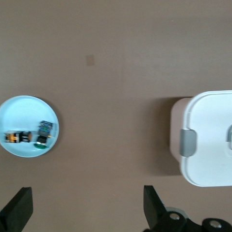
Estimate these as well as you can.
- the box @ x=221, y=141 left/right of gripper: Right
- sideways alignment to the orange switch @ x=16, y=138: 9.0 in left
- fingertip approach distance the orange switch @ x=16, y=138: 14.2 in
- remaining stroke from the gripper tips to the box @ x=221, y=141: 10.7 in
